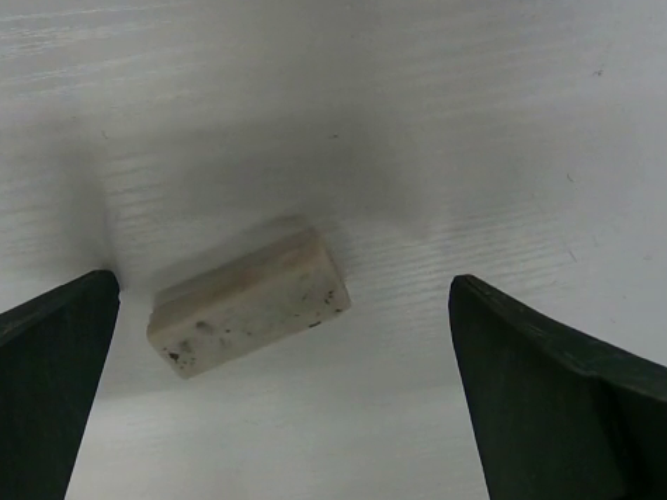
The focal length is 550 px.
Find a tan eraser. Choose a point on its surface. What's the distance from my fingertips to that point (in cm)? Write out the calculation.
Where the fingertips would meet: pixel (280, 283), depth ≈ 14.9 cm
Tan eraser: pixel (249, 299), depth ≈ 14.5 cm
Forward = object depth - fingertip depth = 14.5 - 14.9 = -0.4 cm
Right of the fingertips ≈ -0.8 cm
Down from the fingertips ≈ 0.4 cm
Total distance = √(forward² + right² + down²) = √((-0.4)² + (-0.8)² + 0.4²) = 1.0 cm
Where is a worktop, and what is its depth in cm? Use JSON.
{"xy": [420, 44], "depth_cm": 12.7}
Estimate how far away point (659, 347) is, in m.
0.194
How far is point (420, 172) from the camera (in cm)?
14.4
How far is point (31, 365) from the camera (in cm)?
10.3
